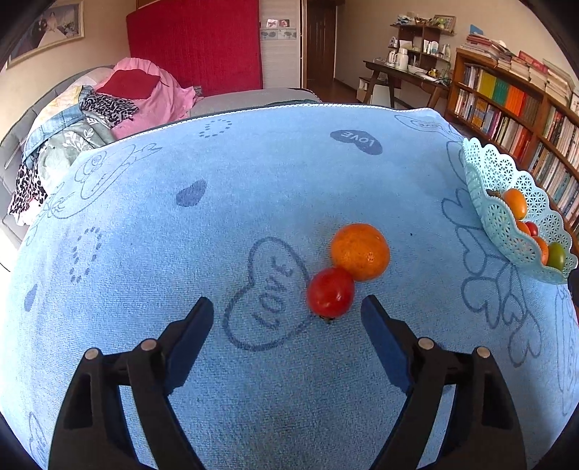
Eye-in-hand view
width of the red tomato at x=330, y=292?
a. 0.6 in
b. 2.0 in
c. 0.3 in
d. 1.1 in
d.

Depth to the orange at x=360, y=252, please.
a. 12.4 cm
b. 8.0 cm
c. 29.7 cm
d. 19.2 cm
a.

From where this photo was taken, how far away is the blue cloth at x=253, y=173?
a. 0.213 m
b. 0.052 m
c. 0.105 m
a.

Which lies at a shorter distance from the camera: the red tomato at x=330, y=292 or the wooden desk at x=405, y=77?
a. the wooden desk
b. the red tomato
b.

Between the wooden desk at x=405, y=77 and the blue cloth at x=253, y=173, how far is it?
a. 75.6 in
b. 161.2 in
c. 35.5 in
a.

